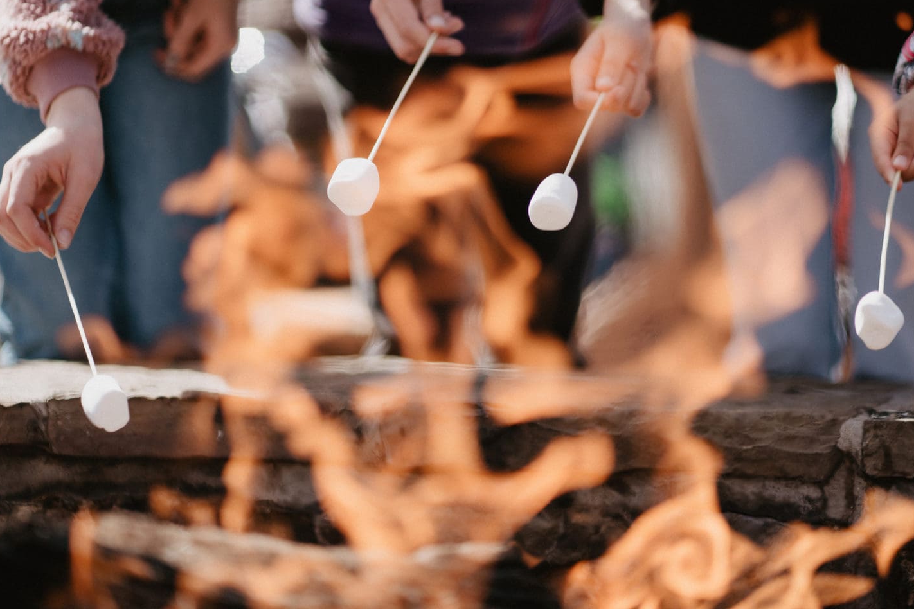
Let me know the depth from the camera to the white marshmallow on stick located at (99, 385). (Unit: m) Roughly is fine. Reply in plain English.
The picture puts the white marshmallow on stick located at (99, 385) at a depth of 0.85m.
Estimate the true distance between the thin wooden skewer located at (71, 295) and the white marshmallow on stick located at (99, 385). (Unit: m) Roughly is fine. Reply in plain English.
A straight line from the thin wooden skewer located at (71, 295) to the white marshmallow on stick located at (99, 385) would be 0.07m long.
